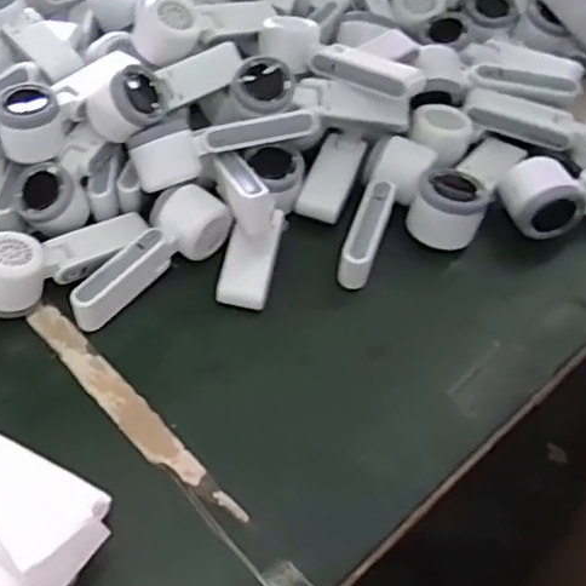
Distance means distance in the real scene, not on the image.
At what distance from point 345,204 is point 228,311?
156 millimetres

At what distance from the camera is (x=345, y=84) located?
69.4cm

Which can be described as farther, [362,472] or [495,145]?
[495,145]

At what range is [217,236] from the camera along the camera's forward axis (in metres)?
0.64

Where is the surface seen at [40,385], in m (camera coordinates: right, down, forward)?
(-0.199, 0.073, 0.547)

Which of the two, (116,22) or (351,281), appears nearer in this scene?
(351,281)

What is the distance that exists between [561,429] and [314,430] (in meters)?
0.91

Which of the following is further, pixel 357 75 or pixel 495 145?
pixel 495 145

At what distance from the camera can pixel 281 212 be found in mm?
661

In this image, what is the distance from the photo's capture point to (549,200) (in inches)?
26.84

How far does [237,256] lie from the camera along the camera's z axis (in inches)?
25.07

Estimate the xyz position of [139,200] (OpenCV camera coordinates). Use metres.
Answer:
(-0.144, -0.088, 0.658)

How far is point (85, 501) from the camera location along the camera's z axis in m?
0.47

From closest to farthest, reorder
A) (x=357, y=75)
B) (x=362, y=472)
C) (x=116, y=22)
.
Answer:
(x=362, y=472) → (x=357, y=75) → (x=116, y=22)

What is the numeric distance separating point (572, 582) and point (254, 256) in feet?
1.77

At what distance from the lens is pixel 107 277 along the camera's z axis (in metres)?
0.58

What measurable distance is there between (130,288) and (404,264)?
0.831ft

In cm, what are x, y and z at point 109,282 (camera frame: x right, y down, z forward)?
(-15.3, -0.9, 58.3)

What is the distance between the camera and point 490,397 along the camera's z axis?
60.8 centimetres

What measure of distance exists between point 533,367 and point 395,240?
0.16 metres

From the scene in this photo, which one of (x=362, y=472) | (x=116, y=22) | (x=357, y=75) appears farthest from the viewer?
(x=116, y=22)

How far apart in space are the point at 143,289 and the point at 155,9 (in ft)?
0.89

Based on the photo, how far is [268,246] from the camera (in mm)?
644
